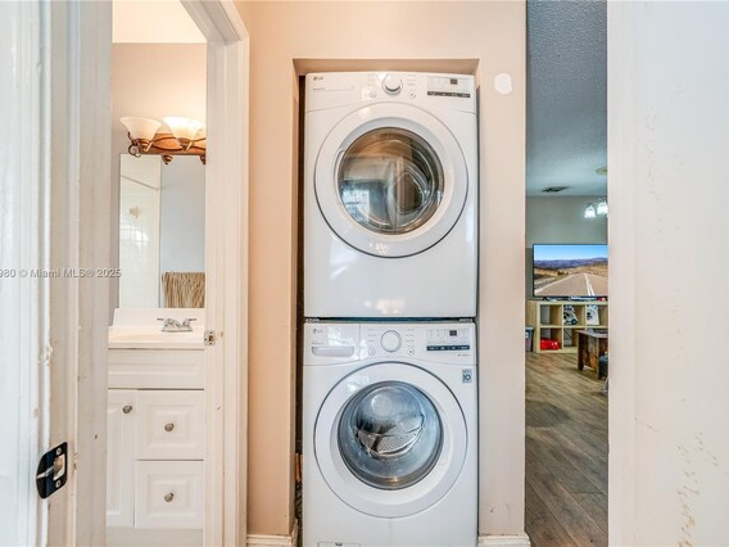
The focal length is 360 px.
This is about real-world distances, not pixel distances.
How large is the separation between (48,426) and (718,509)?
81 centimetres

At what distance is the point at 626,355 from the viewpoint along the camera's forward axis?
49 cm

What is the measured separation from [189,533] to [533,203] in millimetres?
5663

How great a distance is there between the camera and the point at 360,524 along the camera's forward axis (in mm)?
1346

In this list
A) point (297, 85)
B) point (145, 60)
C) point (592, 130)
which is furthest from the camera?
point (592, 130)

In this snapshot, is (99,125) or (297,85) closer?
(99,125)

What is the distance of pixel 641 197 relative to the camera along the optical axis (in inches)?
18.5

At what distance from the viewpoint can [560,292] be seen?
210 inches

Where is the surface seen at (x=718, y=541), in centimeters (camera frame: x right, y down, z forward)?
(39, 29, 40)

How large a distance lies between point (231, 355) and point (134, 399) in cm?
51

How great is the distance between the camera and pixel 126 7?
1.77 meters

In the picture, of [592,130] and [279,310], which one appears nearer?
[279,310]

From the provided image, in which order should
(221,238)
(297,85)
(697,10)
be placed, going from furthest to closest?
(297,85) > (221,238) > (697,10)

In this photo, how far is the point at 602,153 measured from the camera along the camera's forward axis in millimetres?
3563

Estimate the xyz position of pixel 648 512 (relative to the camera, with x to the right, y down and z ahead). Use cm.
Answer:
(37, 31, 47)

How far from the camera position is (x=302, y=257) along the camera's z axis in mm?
1600

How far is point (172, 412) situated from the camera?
1451 millimetres

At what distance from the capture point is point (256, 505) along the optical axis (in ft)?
4.66

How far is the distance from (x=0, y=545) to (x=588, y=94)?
3088 mm

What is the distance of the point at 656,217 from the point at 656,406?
9.4 inches

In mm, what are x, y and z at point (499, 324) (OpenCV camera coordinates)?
(535, 201, 1428)

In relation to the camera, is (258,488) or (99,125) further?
(258,488)

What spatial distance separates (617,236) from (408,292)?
90cm
